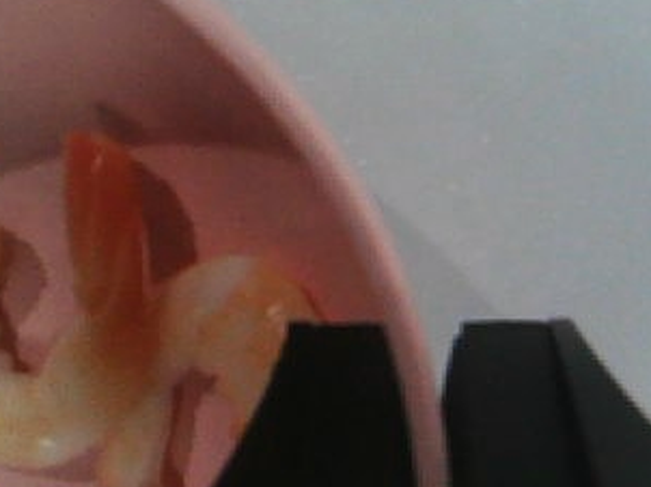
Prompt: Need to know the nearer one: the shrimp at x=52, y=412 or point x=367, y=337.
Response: point x=367, y=337

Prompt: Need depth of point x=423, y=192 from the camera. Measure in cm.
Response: roughly 15.9 cm

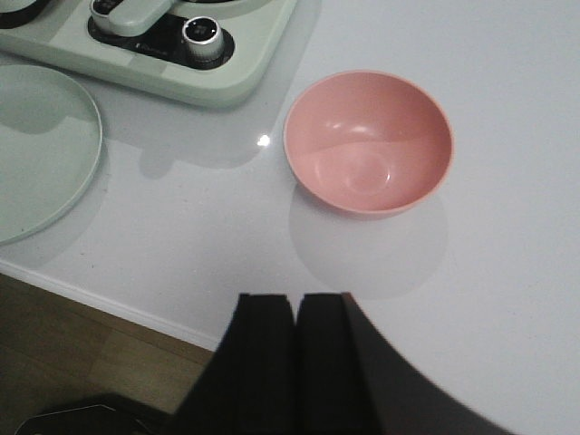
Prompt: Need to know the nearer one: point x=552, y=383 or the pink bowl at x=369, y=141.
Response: point x=552, y=383

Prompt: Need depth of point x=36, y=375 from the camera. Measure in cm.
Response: roughly 107.1 cm

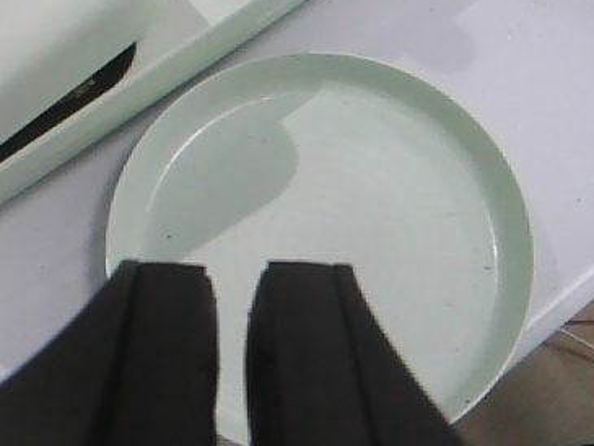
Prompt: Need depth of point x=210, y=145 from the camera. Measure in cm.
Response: roughly 38.1 cm

